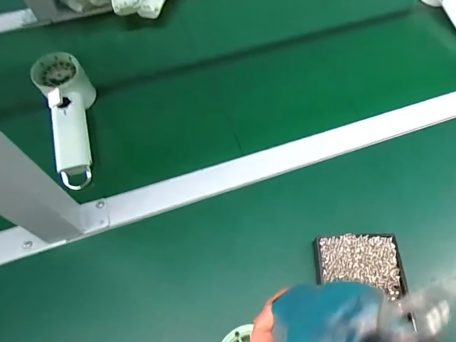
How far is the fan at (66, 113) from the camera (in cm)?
47.9
